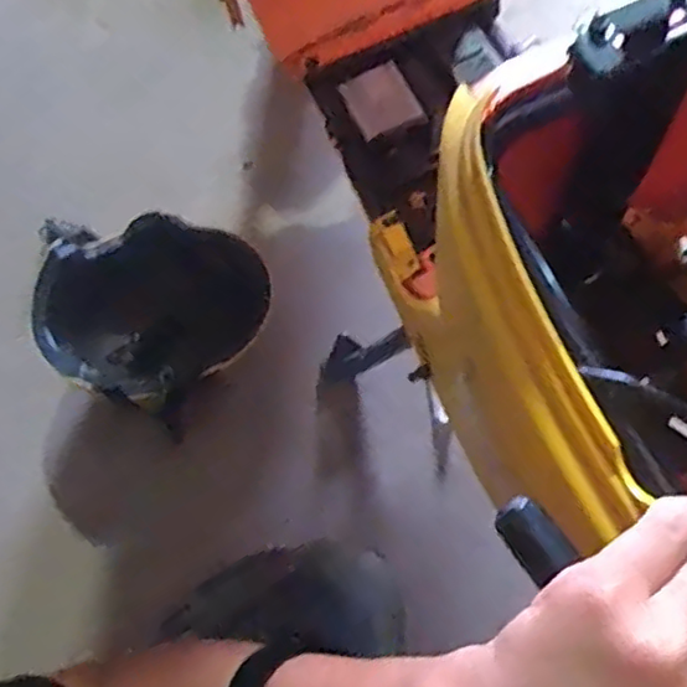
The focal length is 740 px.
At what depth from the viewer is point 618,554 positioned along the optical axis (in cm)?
22.9

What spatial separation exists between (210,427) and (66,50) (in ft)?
2.081

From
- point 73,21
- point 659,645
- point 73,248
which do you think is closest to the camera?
point 659,645

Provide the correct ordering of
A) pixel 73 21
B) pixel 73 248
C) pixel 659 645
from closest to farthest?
pixel 659 645 < pixel 73 248 < pixel 73 21

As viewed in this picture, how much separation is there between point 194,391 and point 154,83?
1.762ft

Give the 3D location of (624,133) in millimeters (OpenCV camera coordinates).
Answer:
(165, -123, 432)

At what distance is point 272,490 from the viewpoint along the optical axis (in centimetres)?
89.0

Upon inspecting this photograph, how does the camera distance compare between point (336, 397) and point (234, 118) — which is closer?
point (336, 397)

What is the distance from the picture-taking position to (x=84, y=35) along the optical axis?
1.110m

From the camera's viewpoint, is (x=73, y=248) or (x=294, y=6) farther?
(x=294, y=6)

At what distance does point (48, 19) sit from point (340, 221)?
548mm

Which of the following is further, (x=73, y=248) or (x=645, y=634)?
(x=73, y=248)

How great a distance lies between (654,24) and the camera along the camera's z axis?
0.360 meters

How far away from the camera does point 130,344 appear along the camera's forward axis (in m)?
0.907

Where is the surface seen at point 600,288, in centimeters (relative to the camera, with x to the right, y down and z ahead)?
(23.8, -5.1, 68.0)

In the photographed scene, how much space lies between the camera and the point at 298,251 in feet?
3.204

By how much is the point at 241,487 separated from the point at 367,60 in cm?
52.1

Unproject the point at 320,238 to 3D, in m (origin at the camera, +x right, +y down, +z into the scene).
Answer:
(-0.030, -0.138, 0.971)

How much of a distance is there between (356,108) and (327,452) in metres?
0.395

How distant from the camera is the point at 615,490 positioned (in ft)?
0.881

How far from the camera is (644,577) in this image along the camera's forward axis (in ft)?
0.725

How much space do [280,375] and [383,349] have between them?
134mm

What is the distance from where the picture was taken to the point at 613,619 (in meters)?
0.204
